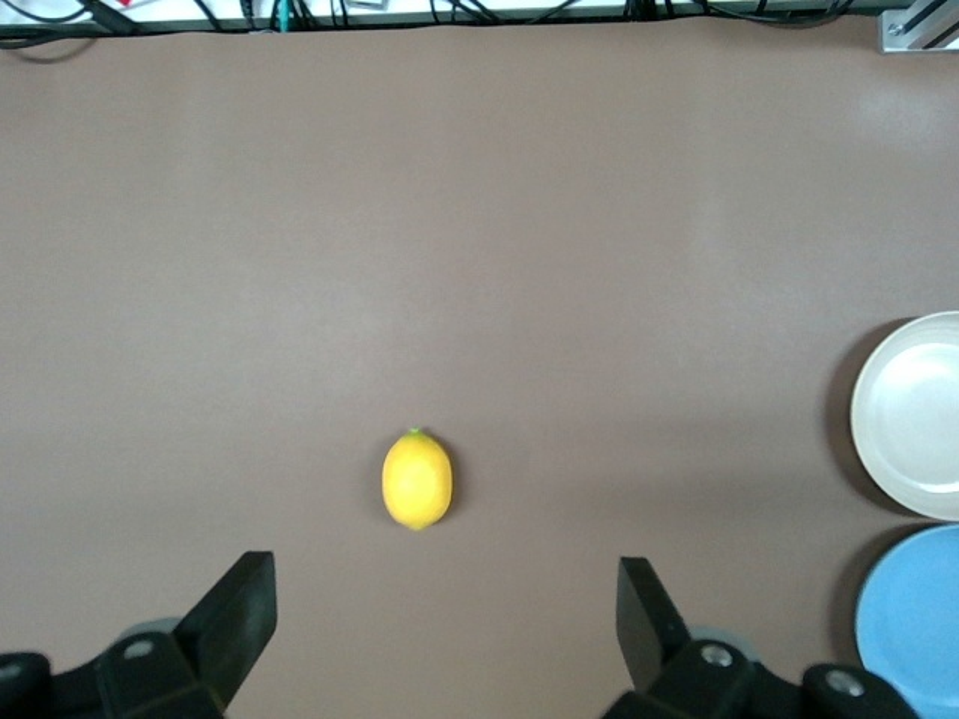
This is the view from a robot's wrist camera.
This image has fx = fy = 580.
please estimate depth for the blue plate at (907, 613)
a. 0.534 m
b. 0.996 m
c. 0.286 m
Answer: a
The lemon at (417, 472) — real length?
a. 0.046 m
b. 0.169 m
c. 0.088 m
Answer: c
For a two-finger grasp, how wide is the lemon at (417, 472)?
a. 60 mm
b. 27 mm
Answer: a
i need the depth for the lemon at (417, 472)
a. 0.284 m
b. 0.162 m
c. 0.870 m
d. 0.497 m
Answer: d
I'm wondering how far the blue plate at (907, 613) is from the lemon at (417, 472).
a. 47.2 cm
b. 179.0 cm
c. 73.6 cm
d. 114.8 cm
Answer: a
